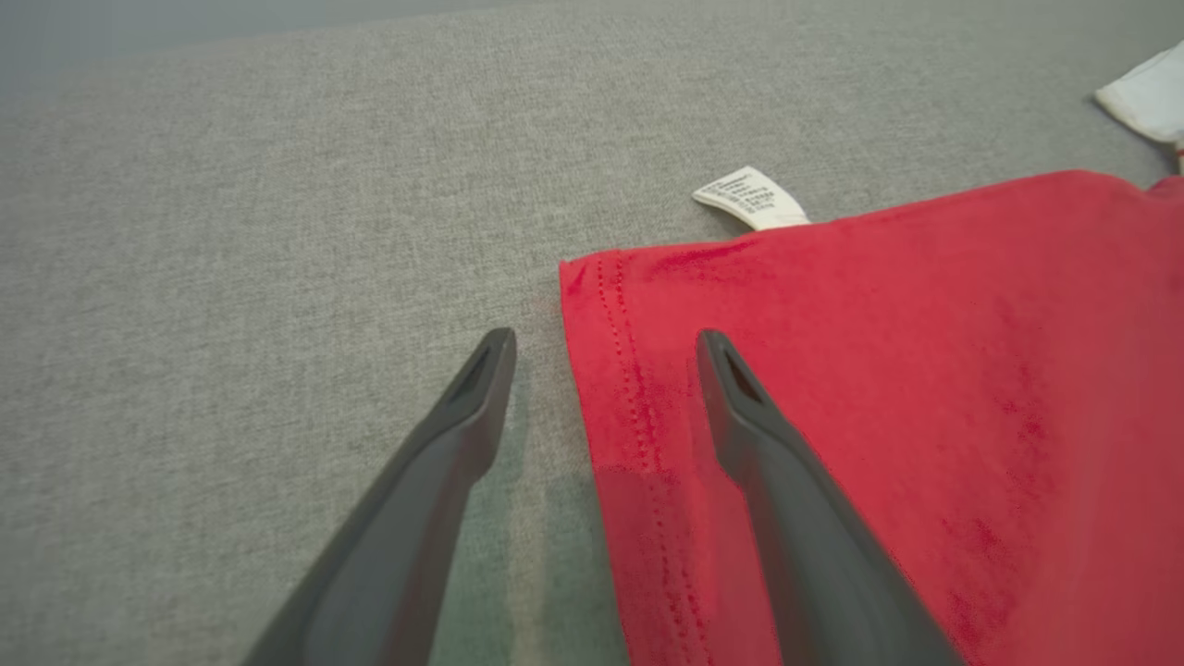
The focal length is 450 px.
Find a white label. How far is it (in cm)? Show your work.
Location: (752, 198)
Edge pixels: (716, 180), (803, 224)
Apparent size = sqrt((803 - 716)**2 + (224 - 180)**2) = 97 px
True size ~ 3.1 cm
Distance from the camera = focal length * true size / apparent size = 450 * 3.1 / 97 = 14.4 cm
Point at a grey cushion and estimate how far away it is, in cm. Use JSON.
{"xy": [231, 277], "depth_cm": 12.7}
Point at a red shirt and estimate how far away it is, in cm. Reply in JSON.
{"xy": [879, 370], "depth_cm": 12.1}
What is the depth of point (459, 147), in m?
0.153
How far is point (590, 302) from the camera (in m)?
0.124
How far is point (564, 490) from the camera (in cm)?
10.7
